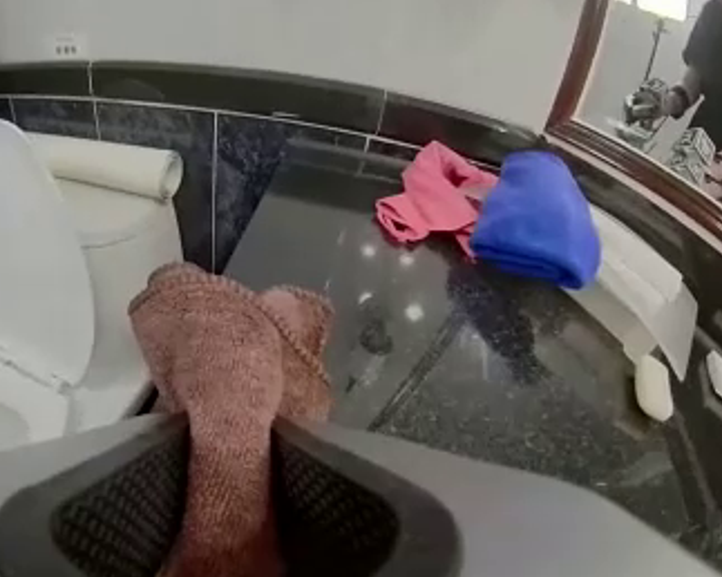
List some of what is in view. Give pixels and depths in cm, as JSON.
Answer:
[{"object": "red-brown cloth", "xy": [211, 403], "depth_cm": 9.0}, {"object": "toilet lid", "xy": [21, 244], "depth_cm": 31.9}]

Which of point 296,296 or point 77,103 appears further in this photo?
point 77,103

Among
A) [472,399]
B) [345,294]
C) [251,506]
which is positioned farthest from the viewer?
[345,294]

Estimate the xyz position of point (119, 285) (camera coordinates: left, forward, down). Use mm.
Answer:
(351, 415, 3)

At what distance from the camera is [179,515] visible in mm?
84

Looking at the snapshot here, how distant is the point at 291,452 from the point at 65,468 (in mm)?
55

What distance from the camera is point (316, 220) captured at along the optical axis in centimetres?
31.8

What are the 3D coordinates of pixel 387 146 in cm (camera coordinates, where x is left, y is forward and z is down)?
(-4.6, 47.4, -19.9)

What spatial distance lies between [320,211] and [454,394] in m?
0.21

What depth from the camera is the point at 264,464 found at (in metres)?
0.09

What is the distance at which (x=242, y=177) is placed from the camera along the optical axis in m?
0.50

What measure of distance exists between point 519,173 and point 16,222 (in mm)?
639

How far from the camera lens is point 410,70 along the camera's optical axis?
406mm

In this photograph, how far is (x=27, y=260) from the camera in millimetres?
331

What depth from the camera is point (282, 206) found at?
1.045ft

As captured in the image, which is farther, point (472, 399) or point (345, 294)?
point (345, 294)

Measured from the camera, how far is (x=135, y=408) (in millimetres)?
499

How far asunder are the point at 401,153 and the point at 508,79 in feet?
0.58
